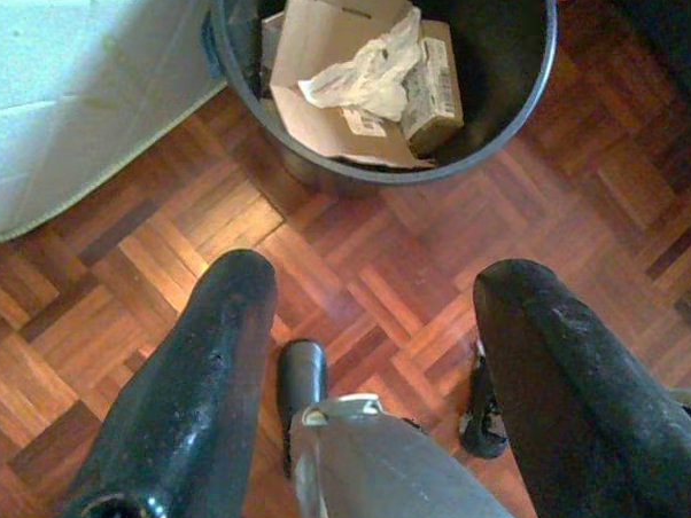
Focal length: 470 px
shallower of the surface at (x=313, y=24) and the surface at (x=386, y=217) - The surface at (x=313, y=24).
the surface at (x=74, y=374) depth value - 63.1 centimeters.
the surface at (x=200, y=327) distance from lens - 7.0 centimeters.
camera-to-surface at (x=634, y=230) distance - 72.8 centimeters.
